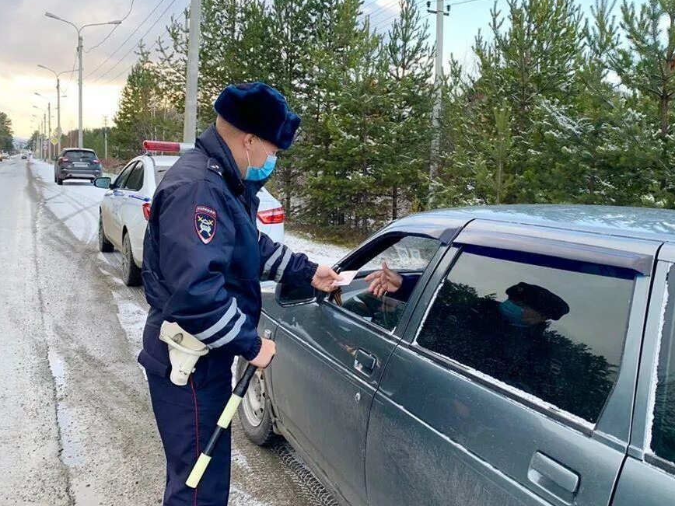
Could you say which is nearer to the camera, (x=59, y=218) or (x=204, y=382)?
(x=204, y=382)

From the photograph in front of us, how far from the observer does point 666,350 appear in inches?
51.9

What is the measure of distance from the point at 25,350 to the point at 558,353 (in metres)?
4.77

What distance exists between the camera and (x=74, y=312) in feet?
20.5

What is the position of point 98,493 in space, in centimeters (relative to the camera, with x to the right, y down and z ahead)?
(-123, 124, 304)

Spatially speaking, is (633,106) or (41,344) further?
(633,106)

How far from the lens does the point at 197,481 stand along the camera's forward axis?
6.85 feet

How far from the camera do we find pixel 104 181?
8.15 m

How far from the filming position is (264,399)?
3418 millimetres

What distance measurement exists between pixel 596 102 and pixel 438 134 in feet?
17.0

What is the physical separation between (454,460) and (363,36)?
11.6 metres

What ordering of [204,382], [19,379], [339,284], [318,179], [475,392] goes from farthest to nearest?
1. [318,179]
2. [19,379]
3. [339,284]
4. [204,382]
5. [475,392]

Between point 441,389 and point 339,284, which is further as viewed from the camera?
point 339,284

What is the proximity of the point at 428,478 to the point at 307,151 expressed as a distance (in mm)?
11476

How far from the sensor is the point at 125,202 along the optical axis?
745 centimetres

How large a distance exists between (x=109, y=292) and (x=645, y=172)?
675 centimetres

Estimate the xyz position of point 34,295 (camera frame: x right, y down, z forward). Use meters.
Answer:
(-3.53, 0.49, 6.83)

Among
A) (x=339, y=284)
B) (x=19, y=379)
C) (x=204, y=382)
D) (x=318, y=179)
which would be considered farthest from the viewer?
(x=318, y=179)

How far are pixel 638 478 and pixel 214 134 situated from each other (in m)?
1.69

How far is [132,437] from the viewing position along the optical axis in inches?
142

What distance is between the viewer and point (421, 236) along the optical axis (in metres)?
2.31

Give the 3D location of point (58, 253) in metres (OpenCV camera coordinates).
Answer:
(-4.56, 0.01, 9.54)

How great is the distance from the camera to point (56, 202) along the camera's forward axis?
60.8 feet
